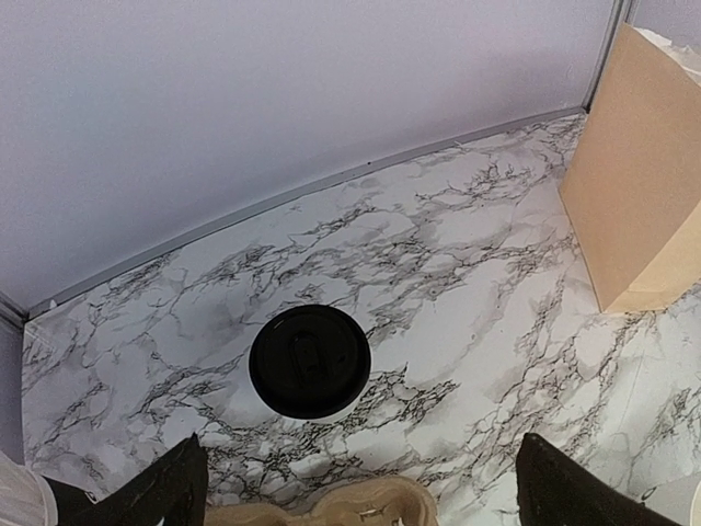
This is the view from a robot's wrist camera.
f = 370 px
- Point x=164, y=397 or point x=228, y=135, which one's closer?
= point x=164, y=397
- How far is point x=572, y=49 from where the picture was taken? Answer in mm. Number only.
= 527
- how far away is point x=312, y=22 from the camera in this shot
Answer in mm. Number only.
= 357
